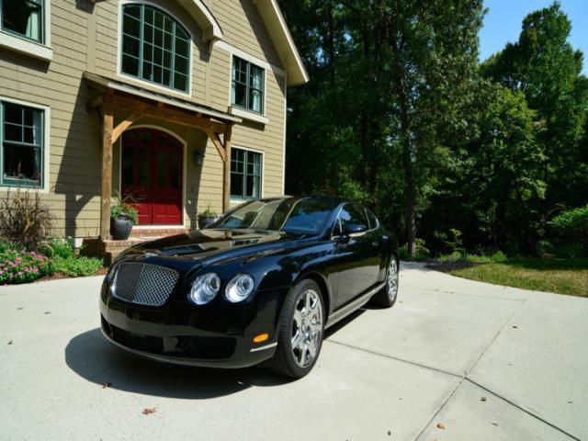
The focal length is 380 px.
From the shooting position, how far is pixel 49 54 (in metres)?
7.54

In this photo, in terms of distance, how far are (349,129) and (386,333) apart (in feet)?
44.0

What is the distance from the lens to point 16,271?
5.93 m

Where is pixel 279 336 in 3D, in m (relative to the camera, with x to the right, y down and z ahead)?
(-0.10, 0.85, 2.76)

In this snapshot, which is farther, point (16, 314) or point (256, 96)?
point (256, 96)

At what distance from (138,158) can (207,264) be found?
7.67m

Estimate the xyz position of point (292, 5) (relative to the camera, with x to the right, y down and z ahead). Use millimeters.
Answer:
(-75, -11774, 20719)

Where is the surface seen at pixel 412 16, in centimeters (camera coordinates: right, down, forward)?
(387, -661, 1232)

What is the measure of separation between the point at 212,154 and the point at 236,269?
28.6ft

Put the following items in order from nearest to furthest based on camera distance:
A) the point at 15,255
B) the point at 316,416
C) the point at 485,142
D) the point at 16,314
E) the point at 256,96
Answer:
the point at 316,416 → the point at 16,314 → the point at 15,255 → the point at 256,96 → the point at 485,142

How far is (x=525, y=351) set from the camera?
373 cm

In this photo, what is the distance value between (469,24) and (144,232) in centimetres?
1120

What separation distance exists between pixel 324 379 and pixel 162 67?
9.19m

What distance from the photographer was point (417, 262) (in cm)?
1063

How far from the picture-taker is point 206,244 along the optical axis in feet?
10.5

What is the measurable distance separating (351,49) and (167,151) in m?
12.5

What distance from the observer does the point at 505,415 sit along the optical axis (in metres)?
2.56

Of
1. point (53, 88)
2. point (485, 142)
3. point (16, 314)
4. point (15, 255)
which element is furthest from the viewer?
point (485, 142)

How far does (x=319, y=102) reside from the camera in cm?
1716

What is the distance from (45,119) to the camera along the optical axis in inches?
299

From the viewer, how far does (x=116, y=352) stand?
3357mm

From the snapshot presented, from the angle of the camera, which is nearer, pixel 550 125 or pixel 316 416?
pixel 316 416

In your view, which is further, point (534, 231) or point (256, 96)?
point (534, 231)
